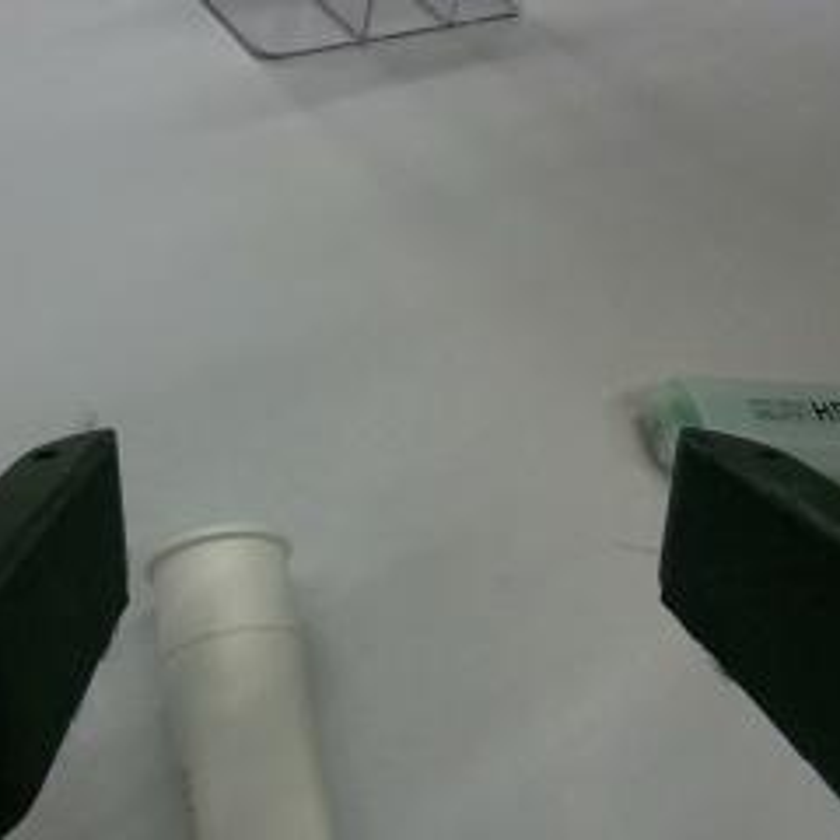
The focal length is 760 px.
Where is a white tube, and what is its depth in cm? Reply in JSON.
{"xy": [239, 673], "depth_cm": 11.8}
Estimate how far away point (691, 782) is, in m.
0.140
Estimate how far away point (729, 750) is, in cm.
14.5
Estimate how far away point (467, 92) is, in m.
0.273
